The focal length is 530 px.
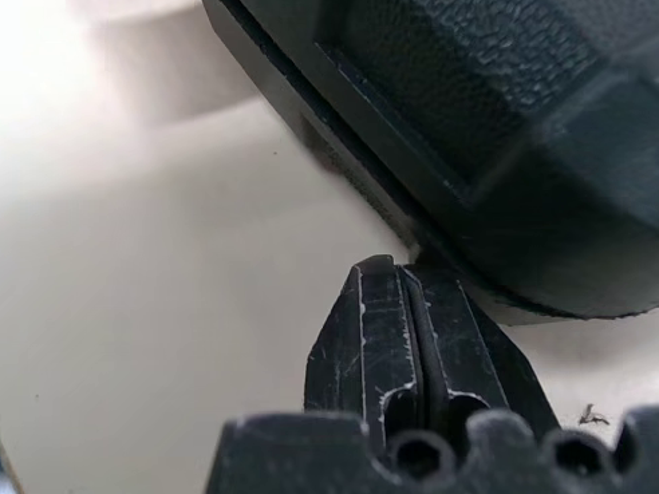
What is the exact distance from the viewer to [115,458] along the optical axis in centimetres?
10.0

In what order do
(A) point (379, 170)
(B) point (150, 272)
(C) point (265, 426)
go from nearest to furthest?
(C) point (265, 426), (A) point (379, 170), (B) point (150, 272)

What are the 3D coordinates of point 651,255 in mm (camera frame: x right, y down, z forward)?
(39, 1, 62)

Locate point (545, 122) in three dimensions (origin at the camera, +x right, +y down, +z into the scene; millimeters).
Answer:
(25, -14, 60)

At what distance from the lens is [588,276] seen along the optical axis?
0.068m

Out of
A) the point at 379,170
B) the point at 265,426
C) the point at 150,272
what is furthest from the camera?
the point at 150,272

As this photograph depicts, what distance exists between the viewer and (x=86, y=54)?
0.127m

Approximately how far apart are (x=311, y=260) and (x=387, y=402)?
5.7cm

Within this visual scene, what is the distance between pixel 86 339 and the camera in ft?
0.351

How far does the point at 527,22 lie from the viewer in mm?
60

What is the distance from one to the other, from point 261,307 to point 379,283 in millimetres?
35

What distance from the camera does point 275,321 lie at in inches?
4.30

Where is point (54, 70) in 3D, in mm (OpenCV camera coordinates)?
(-63, -41, 126)

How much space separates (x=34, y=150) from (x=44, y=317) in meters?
0.038

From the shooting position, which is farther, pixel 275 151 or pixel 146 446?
pixel 275 151

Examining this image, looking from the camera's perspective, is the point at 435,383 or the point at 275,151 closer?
the point at 435,383

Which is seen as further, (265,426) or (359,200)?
(359,200)

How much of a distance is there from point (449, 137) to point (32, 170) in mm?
93

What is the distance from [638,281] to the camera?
68 mm

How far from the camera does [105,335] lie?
0.352ft

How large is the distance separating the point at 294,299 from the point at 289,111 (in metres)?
0.040

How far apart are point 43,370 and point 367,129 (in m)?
0.078

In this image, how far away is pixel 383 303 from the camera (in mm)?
77
